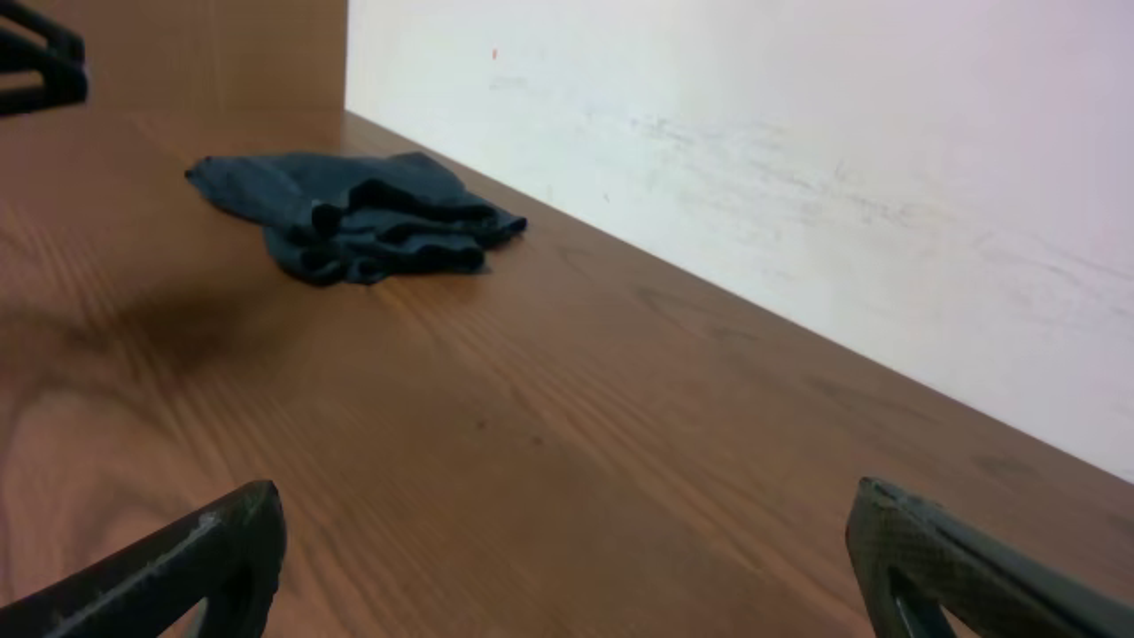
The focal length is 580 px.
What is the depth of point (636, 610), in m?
0.28
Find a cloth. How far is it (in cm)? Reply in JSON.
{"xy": [367, 218], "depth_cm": 51.1}
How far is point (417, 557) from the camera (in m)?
0.28
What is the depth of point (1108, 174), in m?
0.43
